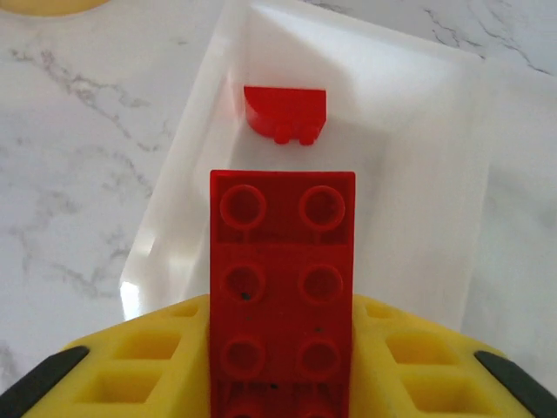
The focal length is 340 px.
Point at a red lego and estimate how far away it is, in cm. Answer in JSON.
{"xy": [283, 225], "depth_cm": 7.3}
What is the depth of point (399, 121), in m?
0.207
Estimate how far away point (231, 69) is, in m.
0.156
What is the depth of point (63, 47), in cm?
22.8
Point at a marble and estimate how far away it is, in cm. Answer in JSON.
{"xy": [96, 82], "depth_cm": 22.5}
